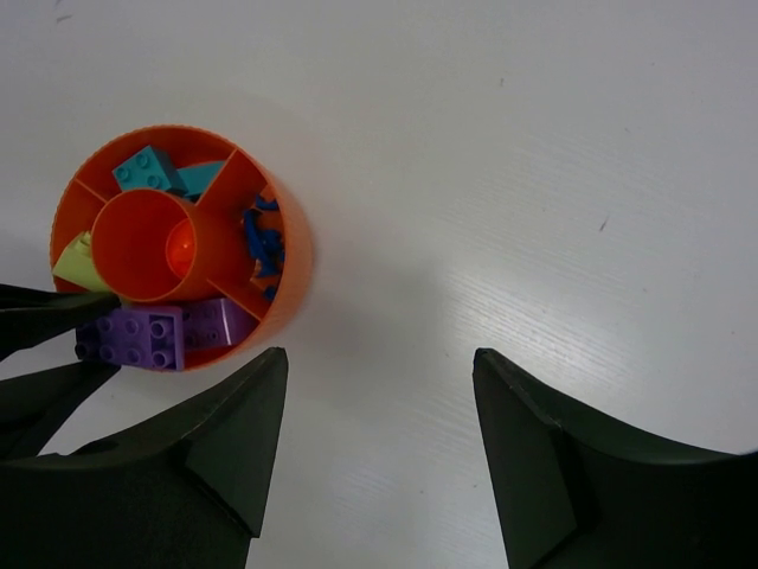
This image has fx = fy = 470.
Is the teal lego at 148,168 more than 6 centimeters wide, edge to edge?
nope
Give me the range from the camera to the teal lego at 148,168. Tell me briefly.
The camera is separated from the teal lego at 148,168 by 28.1 centimeters.
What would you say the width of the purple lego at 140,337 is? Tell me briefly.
The width of the purple lego at 140,337 is 3.0 centimeters.
